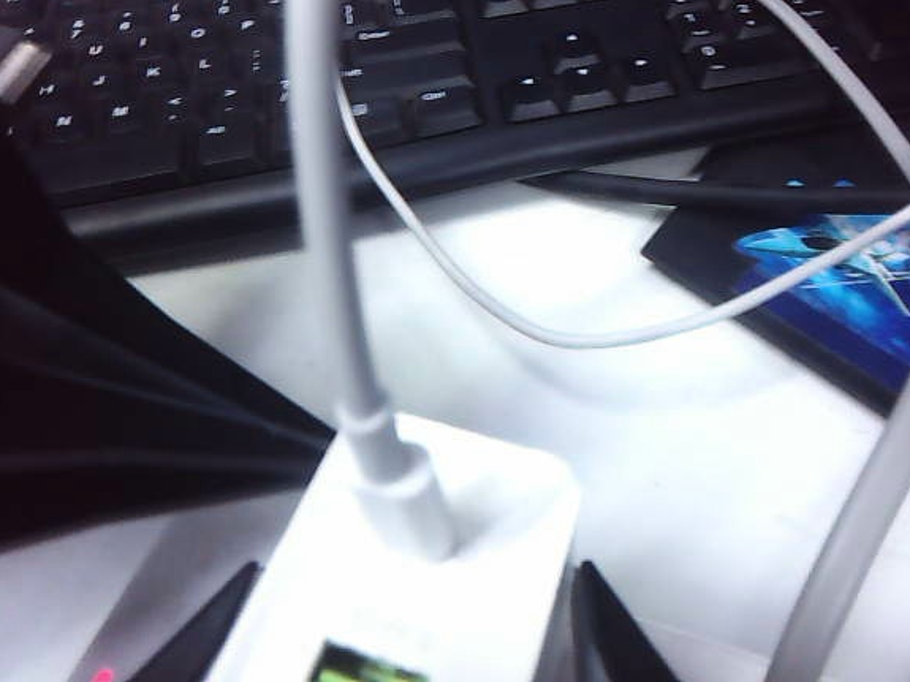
Q1. What's the remaining forward stroke to the black keyboard at (448, 51)? Use millimetres.
A1. Estimated 198 mm.

Q2. whats the distance gripper tips -> the white charger at (432, 589)
Use millimetres.
A2. I estimate 15 mm.

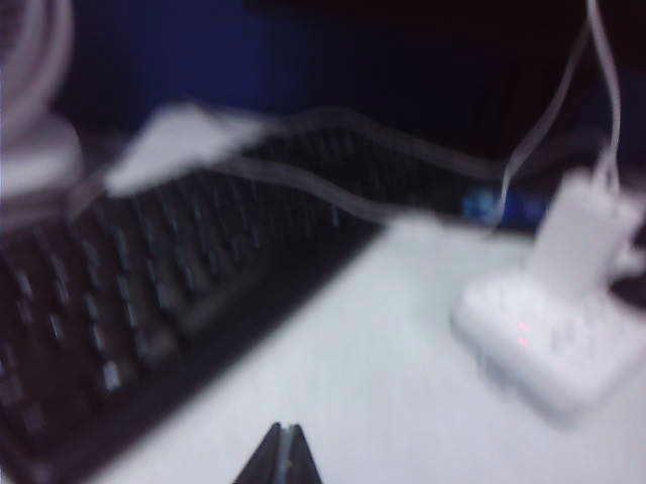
Q3. What's the remaining forward stroke to the white charger at (583, 242)? Use millimetres.
A3. Estimated 182 mm.

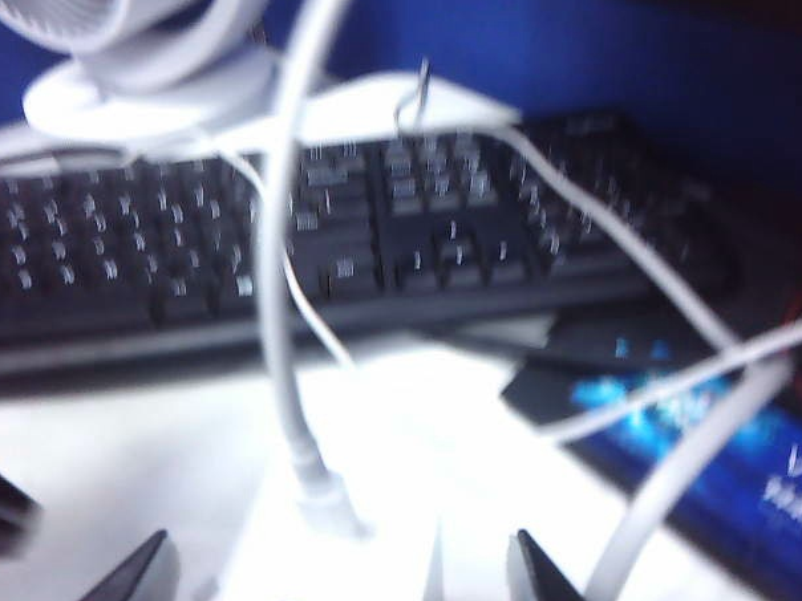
Q4. What's the remaining forward stroke to the keyboard at (300, 243)? Use millimetres.
A4. Estimated 191 mm.

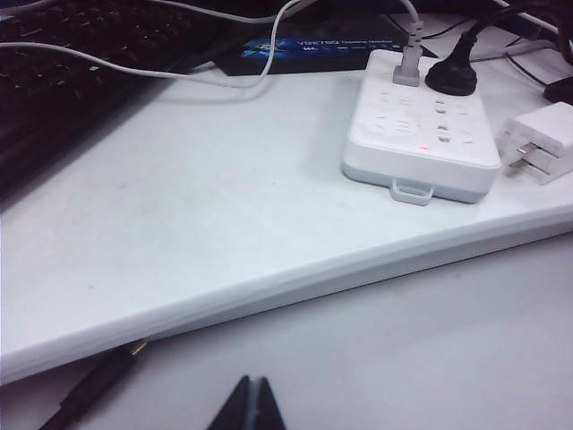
Q5. What's the remaining forward stroke to the socket at (421, 124)? Use millimetres.
A5. Estimated 191 mm.

